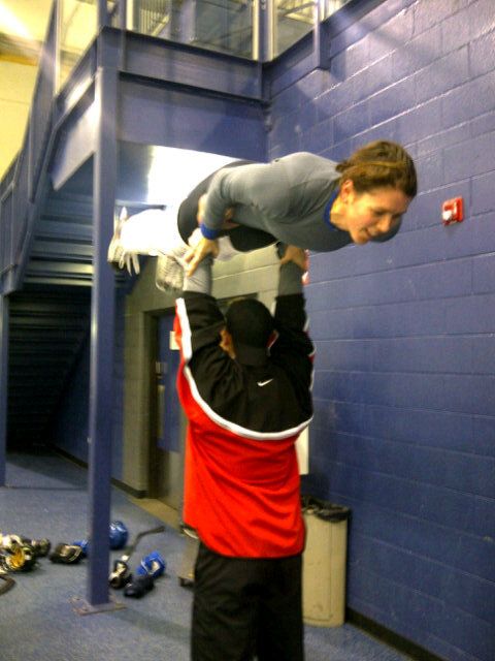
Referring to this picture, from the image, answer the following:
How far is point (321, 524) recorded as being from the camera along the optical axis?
3393mm

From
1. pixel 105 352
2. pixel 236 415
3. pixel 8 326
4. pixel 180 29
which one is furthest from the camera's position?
pixel 8 326

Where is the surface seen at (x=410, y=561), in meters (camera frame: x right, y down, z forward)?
(0.77, 1.08, 3.09)

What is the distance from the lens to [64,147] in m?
4.64

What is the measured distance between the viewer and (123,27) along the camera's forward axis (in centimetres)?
377

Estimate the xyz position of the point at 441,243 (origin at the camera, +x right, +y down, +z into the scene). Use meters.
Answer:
(0.87, -0.39, 2.94)

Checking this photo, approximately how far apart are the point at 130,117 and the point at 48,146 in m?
1.21

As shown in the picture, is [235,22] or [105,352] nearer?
[105,352]

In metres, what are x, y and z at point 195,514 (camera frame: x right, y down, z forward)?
(-0.15, 0.54, 1.91)

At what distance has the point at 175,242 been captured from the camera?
261 cm

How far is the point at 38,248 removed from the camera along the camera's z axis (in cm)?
605

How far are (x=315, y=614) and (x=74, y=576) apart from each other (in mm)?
1693

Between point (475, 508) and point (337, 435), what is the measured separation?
0.97 m

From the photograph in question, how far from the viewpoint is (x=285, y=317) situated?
2039 mm

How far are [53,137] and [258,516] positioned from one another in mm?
3692

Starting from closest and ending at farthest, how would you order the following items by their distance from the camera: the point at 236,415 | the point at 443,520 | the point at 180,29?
1. the point at 236,415
2. the point at 443,520
3. the point at 180,29

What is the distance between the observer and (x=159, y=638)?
333cm

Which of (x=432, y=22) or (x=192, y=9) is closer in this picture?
(x=432, y=22)

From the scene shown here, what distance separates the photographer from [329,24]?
3.65 metres

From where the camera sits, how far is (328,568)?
3.39 metres

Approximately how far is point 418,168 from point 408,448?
4.34ft

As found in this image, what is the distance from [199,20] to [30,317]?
4.50 meters

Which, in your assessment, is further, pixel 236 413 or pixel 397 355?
pixel 397 355
